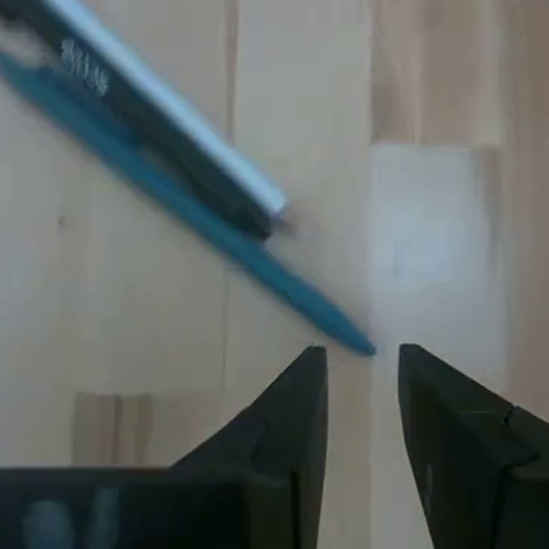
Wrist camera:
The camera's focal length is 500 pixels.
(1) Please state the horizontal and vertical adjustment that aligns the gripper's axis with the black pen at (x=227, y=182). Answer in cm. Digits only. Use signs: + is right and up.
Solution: (-3.7, 3.0)
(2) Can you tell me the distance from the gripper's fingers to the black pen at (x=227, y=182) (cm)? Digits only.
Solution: 7.1
